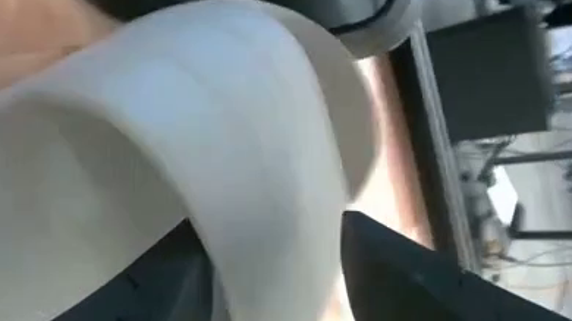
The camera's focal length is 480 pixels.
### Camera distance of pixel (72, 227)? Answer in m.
~0.128 m

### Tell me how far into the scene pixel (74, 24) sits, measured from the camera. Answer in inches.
~6.0 in

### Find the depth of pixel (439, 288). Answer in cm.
~7.3 cm

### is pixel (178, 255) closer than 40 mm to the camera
no

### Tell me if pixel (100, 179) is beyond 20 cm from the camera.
no

